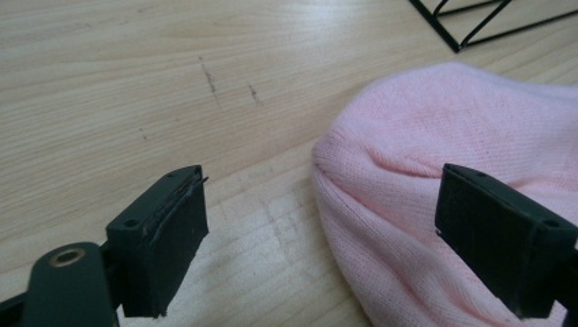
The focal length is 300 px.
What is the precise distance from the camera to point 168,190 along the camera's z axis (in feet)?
0.261

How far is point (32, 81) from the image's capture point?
16.4 cm

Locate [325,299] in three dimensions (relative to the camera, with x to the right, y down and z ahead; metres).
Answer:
(0.015, 0.059, 0.128)

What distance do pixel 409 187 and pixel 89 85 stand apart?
17.7 cm

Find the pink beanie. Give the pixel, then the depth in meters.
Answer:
(436, 136), 0.157 meters

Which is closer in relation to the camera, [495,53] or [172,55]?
[172,55]

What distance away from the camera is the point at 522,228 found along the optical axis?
0.064 meters

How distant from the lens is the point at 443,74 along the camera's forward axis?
0.559 feet

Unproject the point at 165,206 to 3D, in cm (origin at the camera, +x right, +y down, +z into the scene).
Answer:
(-3.1, 1.1, 7.4)

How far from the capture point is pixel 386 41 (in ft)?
0.678

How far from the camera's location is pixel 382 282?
0.105 metres

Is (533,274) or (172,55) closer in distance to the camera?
(533,274)

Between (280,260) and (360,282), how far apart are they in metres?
0.036

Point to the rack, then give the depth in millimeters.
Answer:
(477, 23), 227 millimeters

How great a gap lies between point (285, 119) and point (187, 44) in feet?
0.272

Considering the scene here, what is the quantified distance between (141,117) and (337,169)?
10.9 centimetres

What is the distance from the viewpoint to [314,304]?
0.127 meters

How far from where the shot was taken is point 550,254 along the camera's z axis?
0.061 m
